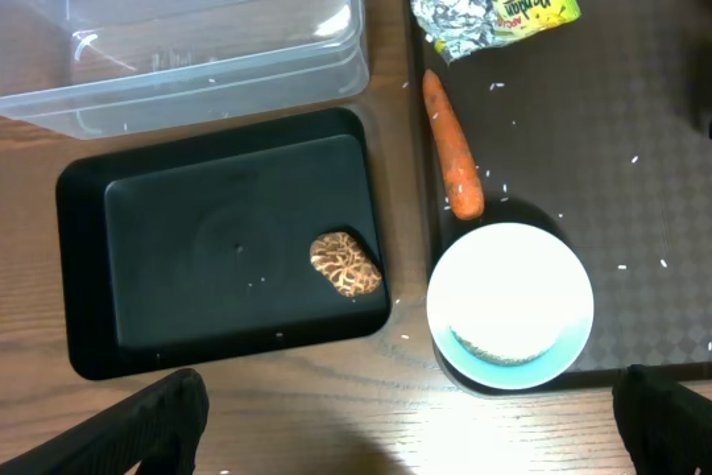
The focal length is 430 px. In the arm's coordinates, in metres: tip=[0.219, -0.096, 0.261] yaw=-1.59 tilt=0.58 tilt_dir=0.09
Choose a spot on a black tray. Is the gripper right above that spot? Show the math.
Black tray: at (194, 215)
Where the gripper would land: (428, 319)
Error right in the picture: about -0.214 m
Error up in the picture: about 0.086 m
Picture right, in the arm's axes = (cos(yaw), sin(yaw)) = (cos(-1.59), sin(-1.59)) = (-0.019, -1.000)
Picture up, in the arm's axes = (-sin(yaw), cos(yaw)) = (1.000, -0.019)
Move = error right * picture right + error up * picture up = -0.214 * (-0.019, -1.000) + 0.086 * (1.000, -0.019) = (0.090, 0.212) m
Target = tip + move = (0.219, -0.096) + (0.090, 0.212) = (0.309, 0.116) m
Distance to move = sqrt(0.090^2 + 0.212^2) = 0.230 m
Lined up (within 0.02 m)? 0.230 >= 0.02, so no
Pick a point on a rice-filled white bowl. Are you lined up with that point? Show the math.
Rice-filled white bowl: at (510, 301)
Where the gripper would land: (428, 319)
Error right in the picture: about 0.066 m
Error up in the picture: about 0.013 m
Picture right, in the arm's axes = (cos(yaw), sin(yaw)) = (cos(-1.59), sin(-1.59)) = (-0.019, -1.000)
Picture up, in the arm's axes = (-sin(yaw), cos(yaw)) = (1.000, -0.019)
Move = error right * picture right + error up * picture up = 0.066 * (-0.019, -1.000) + 0.013 * (1.000, -0.019) = (0.012, -0.066) m
Target = tip + move = (0.219, -0.096) + (0.012, -0.066) = (0.231, -0.162) m
Distance to move = sqrt(0.012^2 + (-0.066)^2) = 0.067 m
Lined up (within 0.02 m)? 0.067 >= 0.02, so no
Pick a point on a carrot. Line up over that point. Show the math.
Carrot: at (462, 180)
Where the gripper would land: (428, 319)
Error right in the picture: about 0.026 m
Error up in the picture: about 0.110 m
Picture right, in the arm's axes = (cos(yaw), sin(yaw)) = (cos(-1.59), sin(-1.59)) = (-0.019, -1.000)
Picture up, in the arm's axes = (-sin(yaw), cos(yaw)) = (1.000, -0.019)
Move = error right * picture right + error up * picture up = 0.026 * (-0.019, -1.000) + 0.110 * (1.000, -0.019) = (0.110, -0.028) m
Target = tip + move = (0.219, -0.096) + (0.110, -0.028) = (0.329, -0.124) m
Distance to move = sqrt(0.110^2 + (-0.028)^2) = 0.114 m
Lined up before the move (within 0.02 m)? 0.114 >= 0.02, so no
